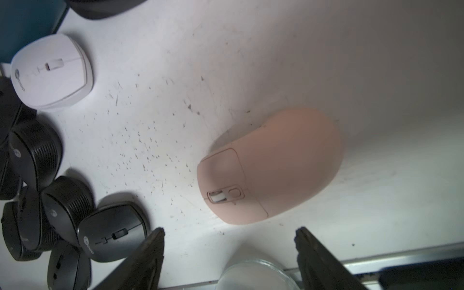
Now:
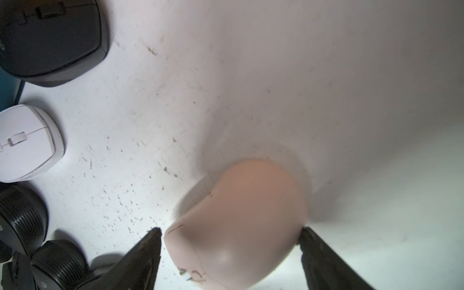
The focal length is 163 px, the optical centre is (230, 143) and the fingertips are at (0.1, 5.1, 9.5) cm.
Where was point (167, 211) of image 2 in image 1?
[184, 148]
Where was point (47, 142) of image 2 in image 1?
[81, 72]
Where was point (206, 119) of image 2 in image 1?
[235, 60]
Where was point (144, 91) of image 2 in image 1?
[181, 31]
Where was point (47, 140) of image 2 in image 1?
[81, 70]
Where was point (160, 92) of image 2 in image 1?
[196, 32]
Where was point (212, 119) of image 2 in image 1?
[241, 60]
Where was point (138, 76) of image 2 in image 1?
[177, 17]
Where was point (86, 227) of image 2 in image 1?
[100, 165]
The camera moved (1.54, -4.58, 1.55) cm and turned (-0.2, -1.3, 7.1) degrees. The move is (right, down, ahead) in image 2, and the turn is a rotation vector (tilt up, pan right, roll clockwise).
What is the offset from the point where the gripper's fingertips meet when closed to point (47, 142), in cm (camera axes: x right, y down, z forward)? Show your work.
Same point in image 1: (81, 72)
Lens distortion: small, but non-square pixels can throw off triangulation
Depth by eye ≈ 14.4 cm
Right of the camera = (x − centre x) × depth ÷ focal length = (47 − 230) × 14.4 ÷ 163 = -16.2 cm
Down from the camera = (y − centre y) × depth ÷ focal length = (142 − 143) × 14.4 ÷ 163 = -0.1 cm
Offset = (right, down, depth) − fingertips = (-16.2, -0.1, 14.4) − (0.1, 5.1, 9.5) = (-16.3, -5.2, 4.9) cm
Between the fingers? no
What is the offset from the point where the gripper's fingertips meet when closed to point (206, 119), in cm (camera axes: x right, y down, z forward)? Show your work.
Same point in image 1: (235, 60)
Lens distortion: small
Without the rotation = (235, 60) rotated by (0.2, 1.3, -7.1) degrees = (228, 59)
Parallax in y = 59 − 119 = -60 px
Pixels from centre = 59 − 143 = -84 px
Depth = (focal length × move down − pixels from centre × move ahead) ÷ parallax = (163 × (-4.58) − (-84) × 1.55) ÷ (-60) = (-746.54 − (-130.2)) ÷ (-60) = -616.34 ÷ (-60) = 10.3 cm
Right of the camera = (x − centre x) × depth ÷ focal length = (206 − 230) × 10.3 ÷ 163 = -1.5 cm
Down from the camera = (y − centre y) × depth ÷ focal length = (119 − 143) × 10.3 ÷ 163 = -1.5 cm
Offset = (right, down, depth) − fingertips = (-1.5, -1.5, 10.3) − (0.1, 5.1, 9.5) = (-1.6, -6.6, 0.8) cm
Between the fingers? no
